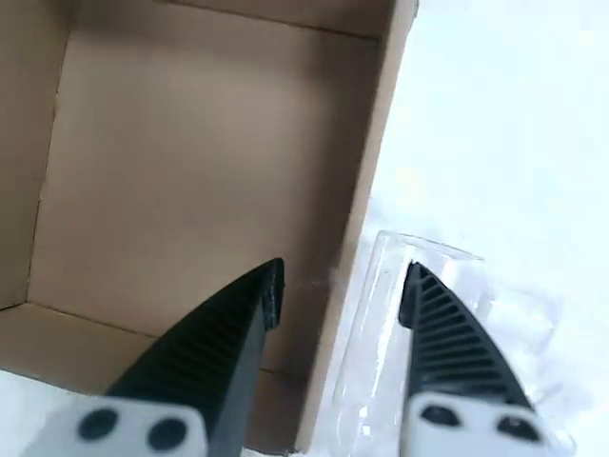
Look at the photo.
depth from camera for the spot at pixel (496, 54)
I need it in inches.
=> 7.3 in
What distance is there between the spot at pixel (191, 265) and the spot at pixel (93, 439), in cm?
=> 13.6 cm
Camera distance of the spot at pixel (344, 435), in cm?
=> 19.0 cm
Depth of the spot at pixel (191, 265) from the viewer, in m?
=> 0.205 m
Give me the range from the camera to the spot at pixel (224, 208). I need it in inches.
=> 8.0 in
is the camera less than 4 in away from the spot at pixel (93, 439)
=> Yes
